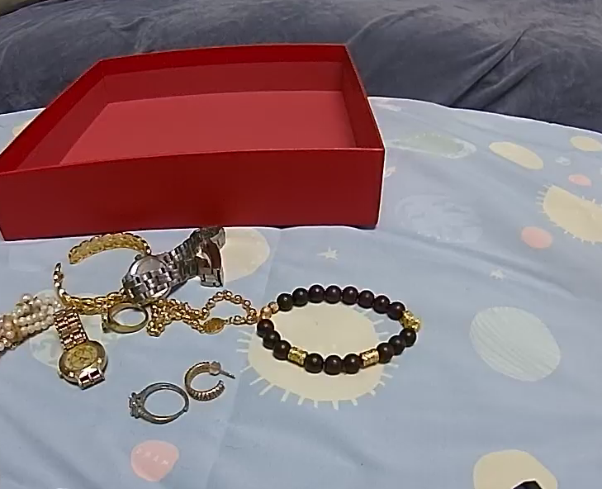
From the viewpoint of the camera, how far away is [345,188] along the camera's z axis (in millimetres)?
281

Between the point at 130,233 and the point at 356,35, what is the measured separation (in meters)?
0.712

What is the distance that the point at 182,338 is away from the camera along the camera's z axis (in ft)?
0.741

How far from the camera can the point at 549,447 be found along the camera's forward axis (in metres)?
0.176

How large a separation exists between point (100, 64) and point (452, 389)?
43.1 centimetres

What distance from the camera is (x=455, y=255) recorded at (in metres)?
0.278

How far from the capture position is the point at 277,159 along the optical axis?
27.0 centimetres

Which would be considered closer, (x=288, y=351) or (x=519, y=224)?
(x=288, y=351)

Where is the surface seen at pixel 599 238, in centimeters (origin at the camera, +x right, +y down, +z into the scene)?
(20.0, -1.2, 30.2)

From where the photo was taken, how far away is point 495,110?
0.871 metres

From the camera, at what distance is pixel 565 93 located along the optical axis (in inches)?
33.08

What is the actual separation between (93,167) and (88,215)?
3.4 centimetres

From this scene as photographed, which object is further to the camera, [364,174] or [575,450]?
[364,174]

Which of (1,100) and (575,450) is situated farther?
(1,100)

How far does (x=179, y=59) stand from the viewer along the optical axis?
0.454 m

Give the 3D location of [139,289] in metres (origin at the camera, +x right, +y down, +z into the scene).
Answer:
(-0.078, 0.020, 0.238)

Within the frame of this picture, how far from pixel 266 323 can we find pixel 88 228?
137 mm

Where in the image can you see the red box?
[193,152]
